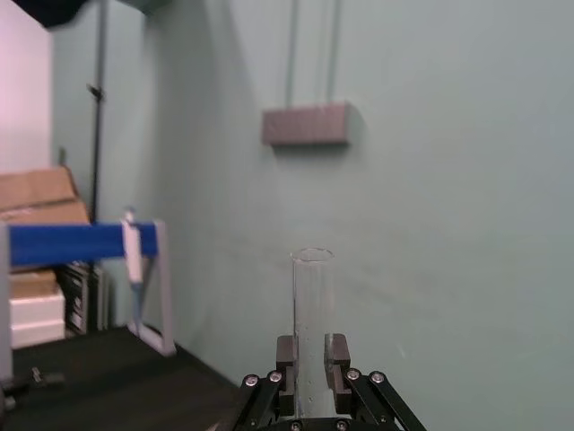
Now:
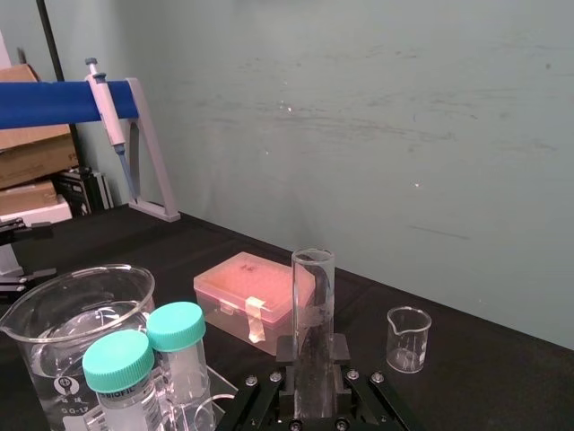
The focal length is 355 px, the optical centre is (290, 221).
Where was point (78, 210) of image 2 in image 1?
[71, 304]
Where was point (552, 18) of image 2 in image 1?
[514, 238]
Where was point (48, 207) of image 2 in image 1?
[44, 298]
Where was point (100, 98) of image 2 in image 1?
[129, 242]
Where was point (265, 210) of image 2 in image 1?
[256, 342]
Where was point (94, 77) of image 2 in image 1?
[129, 225]
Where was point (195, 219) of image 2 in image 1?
[189, 356]
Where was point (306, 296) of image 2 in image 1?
moved
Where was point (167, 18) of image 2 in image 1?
[198, 158]
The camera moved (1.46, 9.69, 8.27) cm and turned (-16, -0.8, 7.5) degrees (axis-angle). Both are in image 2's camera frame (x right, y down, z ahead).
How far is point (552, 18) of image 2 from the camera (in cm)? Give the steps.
Same point in image 1: (514, 238)
Lens distortion: small
Corrected for the turn = (514, 238) rotated by (16, 0.8, -7.5) degrees = (523, 106)
Parallax in y = 106 - 18 = 88 px
Pixels from centre = 106 - 221 = -115 px
Depth = (focal length · move down - pixels from centre · move ahead) / parallax = (355 · 9.69 - (-115) · 8.27) / 88 = (3439.95 - (-951.05)) / 88 = 4391 / 88 = 49.9 cm
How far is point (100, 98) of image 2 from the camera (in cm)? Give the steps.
Same point in image 1: (129, 242)
Lens distortion: small
Corrected for the turn = (129, 242) rotated by (16, 0.8, -7.5) degrees = (130, 163)
Parallax in y = 163 - 98 = 65 px
Pixels from centre = 163 - 221 = -58 px
Depth = (focal length · move down - pixels from centre · move ahead) / parallax = (355 · 9.69 - (-58) · 8.27) / 65 = (3439.95 - (-479.66)) / 65 = 3919.61 / 65 = 60.3 cm
